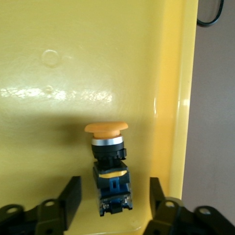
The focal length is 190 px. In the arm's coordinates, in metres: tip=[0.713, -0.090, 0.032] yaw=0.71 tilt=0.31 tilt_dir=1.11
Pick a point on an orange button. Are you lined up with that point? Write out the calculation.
Orange button: at (109, 166)
Spot straight below the gripper: (116, 187)
Offset right in the picture ≈ -0.005 m
Offset up in the picture ≈ 0.019 m
Picture right, in the arm's axes = (cos(yaw), sin(yaw)) = (cos(0.71), sin(0.71)) = (0.758, 0.652)
Picture up, in the arm's axes = (-sin(yaw), cos(yaw)) = (-0.652, 0.758)
Move = offset right × picture right + offset up × picture up = -0.005 × (0.758, 0.652) + 0.019 × (-0.652, 0.758) = (-0.016, 0.011) m
New position = tip + move = (0.713, -0.090) + (-0.016, 0.011) = (0.697, -0.079) m
Distance to move = √((-0.016)² + 0.011²) = 0.019 m
Lined up (within 0.02 m)? 0.019 < 0.02, so yes
